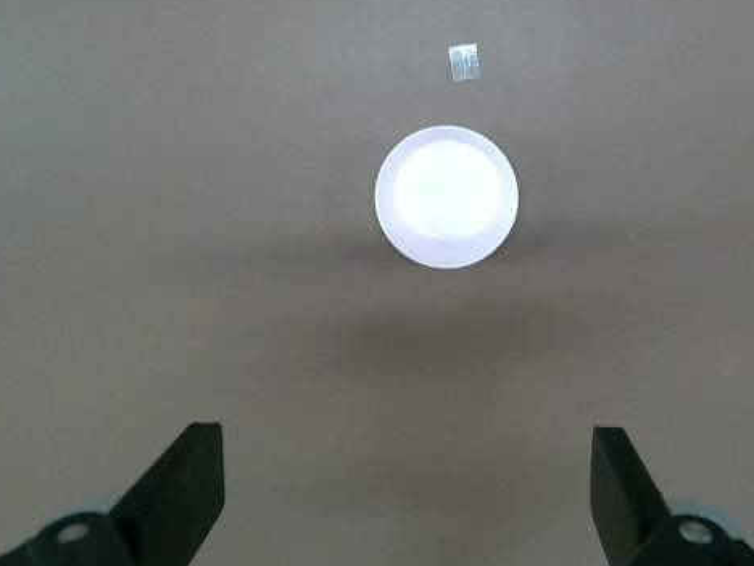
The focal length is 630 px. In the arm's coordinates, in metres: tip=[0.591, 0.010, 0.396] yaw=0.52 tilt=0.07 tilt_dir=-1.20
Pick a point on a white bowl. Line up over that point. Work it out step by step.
White bowl: pixel (447, 195)
Where the gripper would land: (443, 200)
Offset right in the picture: about 0.004 m
Offset up in the picture: about 0.005 m
Picture right, in the arm's axes = (cos(yaw), sin(yaw)) = (cos(0.52), sin(0.52)) = (0.868, 0.497)
Picture up, in the arm's axes = (-sin(yaw), cos(yaw)) = (-0.497, 0.868)
Move = offset right * picture right + offset up * picture up = 0.004 * (0.868, 0.497) + 0.005 * (-0.497, 0.868) = (0.001, 0.006) m
Goal = tip + move = (0.591, 0.010) + (0.001, 0.006) = (0.592, 0.016) m
Length of the move = sqrt(0.001^2 + 0.006^2) = 0.006 m
Lined up to begin with (within 0.02 m)? 0.006 < 0.02, so yes
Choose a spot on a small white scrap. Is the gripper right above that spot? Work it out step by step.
Small white scrap: pixel (464, 58)
Where the gripper would land: (443, 200)
Offset right in the picture: about 0.022 m
Offset up in the picture: about 0.126 m
Picture right, in the arm's axes = (cos(yaw), sin(yaw)) = (cos(0.52), sin(0.52)) = (0.868, 0.497)
Picture up, in the arm's axes = (-sin(yaw), cos(yaw)) = (-0.497, 0.868)
Move = offset right * picture right + offset up * picture up = 0.022 * (0.868, 0.497) + 0.126 * (-0.497, 0.868) = (-0.044, 0.120) m
Goal = tip + move = (0.591, 0.010) + (-0.044, 0.120) = (0.547, 0.130) m
Length of the move = sqrt((-0.044)^2 + 0.120^2) = 0.128 m
Lined up (within 0.02 m)? 0.128 >= 0.02, so no
